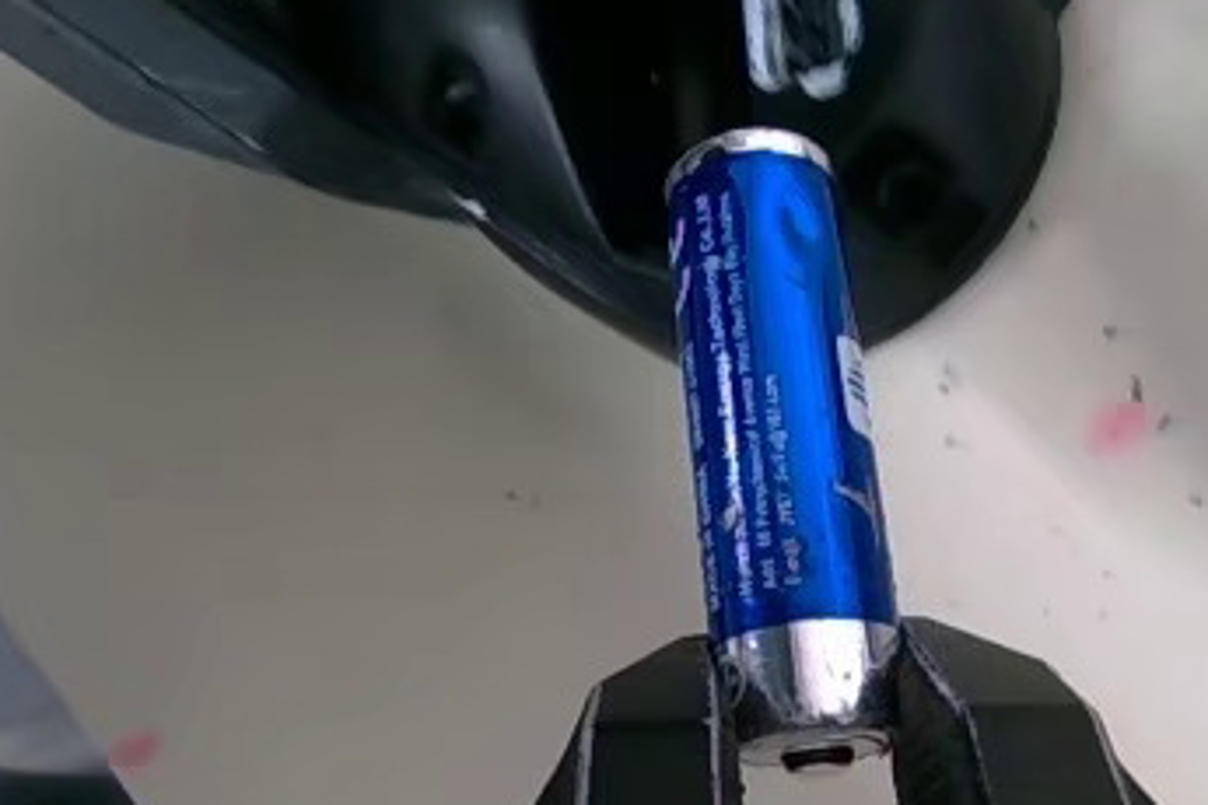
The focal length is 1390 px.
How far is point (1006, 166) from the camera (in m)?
0.129
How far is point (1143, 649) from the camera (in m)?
0.133
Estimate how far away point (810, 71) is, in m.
0.124
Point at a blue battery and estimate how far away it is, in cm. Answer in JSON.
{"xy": [782, 425], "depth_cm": 9.7}
